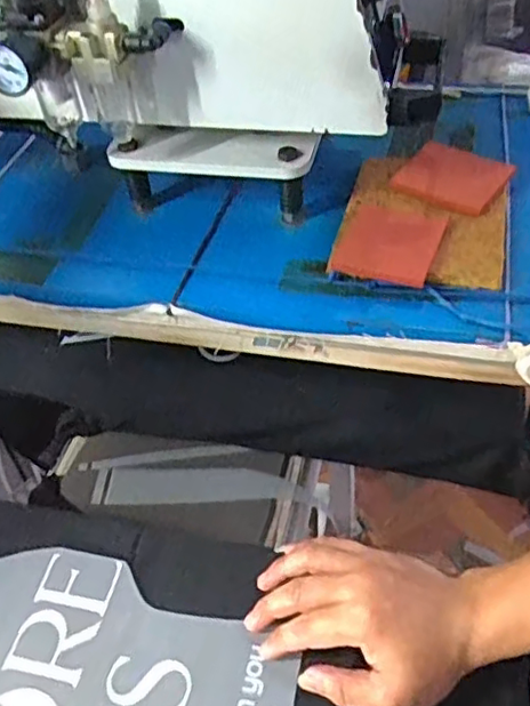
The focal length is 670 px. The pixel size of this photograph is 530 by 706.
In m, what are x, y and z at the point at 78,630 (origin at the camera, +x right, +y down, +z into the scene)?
(-0.136, 0.201, 0.509)

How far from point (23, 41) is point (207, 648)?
1.509 ft

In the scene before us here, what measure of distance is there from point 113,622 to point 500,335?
35.6 centimetres

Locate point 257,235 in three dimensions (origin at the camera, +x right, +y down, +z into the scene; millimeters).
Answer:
(-7, -106, 598)

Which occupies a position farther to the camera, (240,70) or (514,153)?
(514,153)

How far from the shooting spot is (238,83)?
20.82 inches

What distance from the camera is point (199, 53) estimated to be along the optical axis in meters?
0.515

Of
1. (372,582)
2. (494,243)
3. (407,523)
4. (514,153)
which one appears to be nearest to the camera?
(372,582)

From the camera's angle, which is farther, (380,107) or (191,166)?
(191,166)

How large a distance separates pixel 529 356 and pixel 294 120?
263mm

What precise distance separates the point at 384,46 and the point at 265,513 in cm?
42.7

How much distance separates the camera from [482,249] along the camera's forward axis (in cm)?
55.9

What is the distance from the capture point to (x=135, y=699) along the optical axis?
1.557 ft

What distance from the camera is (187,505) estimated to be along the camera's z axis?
0.662 m

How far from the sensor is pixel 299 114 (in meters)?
0.535

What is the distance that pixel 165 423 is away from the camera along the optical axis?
72.8cm

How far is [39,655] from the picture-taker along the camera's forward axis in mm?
499

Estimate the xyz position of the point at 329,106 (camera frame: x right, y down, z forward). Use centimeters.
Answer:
(5.1, -19.6, 52.0)

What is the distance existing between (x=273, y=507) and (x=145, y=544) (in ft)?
0.469

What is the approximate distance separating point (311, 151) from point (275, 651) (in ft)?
1.275

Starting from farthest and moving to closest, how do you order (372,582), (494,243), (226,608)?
(494,243) → (226,608) → (372,582)

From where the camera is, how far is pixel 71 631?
20.03 inches
